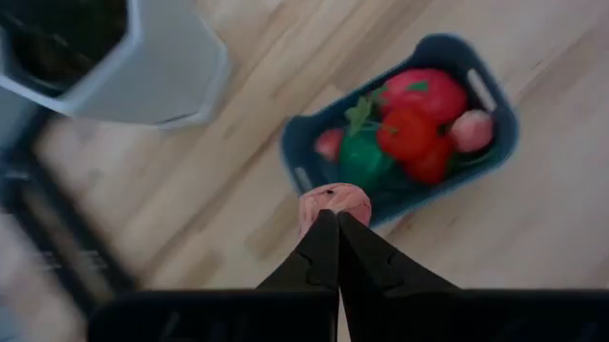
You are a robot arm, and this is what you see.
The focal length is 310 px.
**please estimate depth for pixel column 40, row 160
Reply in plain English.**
The range from the camera to pixel column 40, row 160 is 40 cm.

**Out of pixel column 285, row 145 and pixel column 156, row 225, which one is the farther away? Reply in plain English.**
Ranking pixel column 285, row 145 and pixel column 156, row 225 by depth, the farther comes out as pixel column 156, row 225.

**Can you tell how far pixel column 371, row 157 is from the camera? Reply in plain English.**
Pixel column 371, row 157 lies at roughly 24 cm from the camera.

